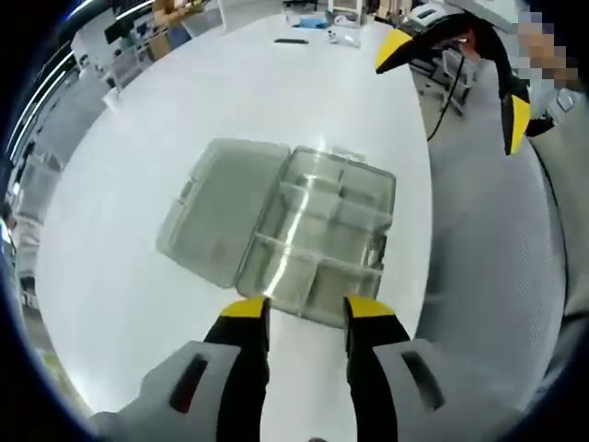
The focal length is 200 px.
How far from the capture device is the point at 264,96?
1.050ft

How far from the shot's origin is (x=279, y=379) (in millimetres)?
152

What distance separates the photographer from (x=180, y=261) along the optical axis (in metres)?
0.17

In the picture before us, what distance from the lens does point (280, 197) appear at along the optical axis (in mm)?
203

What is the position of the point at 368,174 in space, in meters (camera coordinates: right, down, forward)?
(0.070, -0.043, 0.201)

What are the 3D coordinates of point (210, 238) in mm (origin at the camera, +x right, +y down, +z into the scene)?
(-100, 26, 191)

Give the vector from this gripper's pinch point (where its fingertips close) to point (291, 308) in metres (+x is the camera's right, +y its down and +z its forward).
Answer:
(-0.010, 0.046, 0.061)

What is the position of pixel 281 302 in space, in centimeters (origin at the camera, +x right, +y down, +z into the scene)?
(-2.3, 9.1, 18.7)

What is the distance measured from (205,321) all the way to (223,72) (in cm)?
54.3

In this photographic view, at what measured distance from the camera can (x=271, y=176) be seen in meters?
0.22

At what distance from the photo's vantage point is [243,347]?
0.06m

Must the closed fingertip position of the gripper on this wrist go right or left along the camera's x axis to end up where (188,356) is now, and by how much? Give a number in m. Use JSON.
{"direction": "left", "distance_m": 0.041}

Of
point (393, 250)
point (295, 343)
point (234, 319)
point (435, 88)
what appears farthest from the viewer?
point (435, 88)

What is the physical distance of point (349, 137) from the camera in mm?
276

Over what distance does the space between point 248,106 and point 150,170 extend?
0.689 feet

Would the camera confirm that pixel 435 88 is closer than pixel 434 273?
No

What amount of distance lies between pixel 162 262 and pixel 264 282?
5.55 inches

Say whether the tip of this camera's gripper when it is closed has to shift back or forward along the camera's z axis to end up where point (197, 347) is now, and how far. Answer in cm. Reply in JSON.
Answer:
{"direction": "back", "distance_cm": 6.8}

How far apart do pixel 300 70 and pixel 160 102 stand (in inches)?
14.61

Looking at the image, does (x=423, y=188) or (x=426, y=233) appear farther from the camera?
(x=423, y=188)

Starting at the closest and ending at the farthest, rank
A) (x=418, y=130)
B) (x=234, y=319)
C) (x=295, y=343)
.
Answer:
(x=234, y=319), (x=295, y=343), (x=418, y=130)

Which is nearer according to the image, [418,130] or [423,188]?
[423,188]

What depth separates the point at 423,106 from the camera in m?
1.61

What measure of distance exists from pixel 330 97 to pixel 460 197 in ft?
0.94

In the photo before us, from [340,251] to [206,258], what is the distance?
14.3cm

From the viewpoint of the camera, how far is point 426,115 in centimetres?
153.9

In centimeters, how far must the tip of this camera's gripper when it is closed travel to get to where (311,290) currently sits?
7.5
